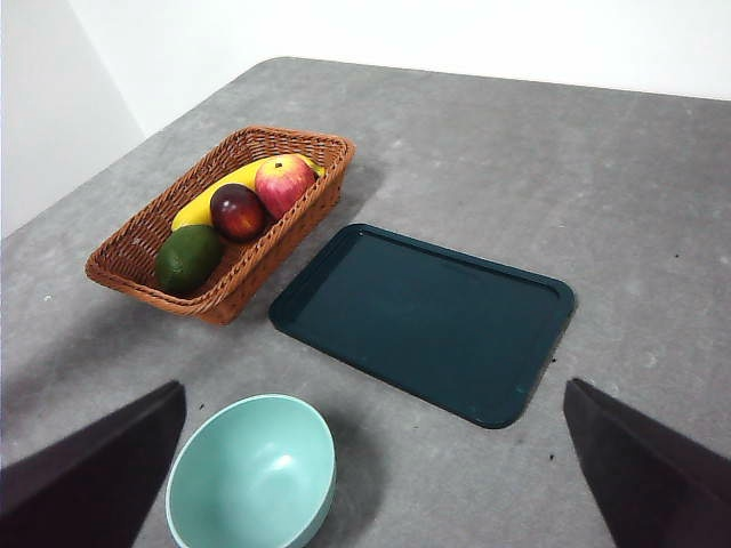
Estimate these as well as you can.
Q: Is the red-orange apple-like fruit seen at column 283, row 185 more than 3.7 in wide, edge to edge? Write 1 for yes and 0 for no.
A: 0
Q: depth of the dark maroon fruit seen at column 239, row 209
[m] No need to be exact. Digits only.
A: 0.57
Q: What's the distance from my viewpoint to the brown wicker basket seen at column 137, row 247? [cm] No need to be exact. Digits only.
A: 59
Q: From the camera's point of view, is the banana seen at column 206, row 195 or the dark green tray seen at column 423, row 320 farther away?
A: banana
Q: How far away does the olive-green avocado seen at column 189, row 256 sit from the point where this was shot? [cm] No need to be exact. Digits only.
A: 54
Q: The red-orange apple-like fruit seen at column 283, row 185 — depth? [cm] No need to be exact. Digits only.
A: 57
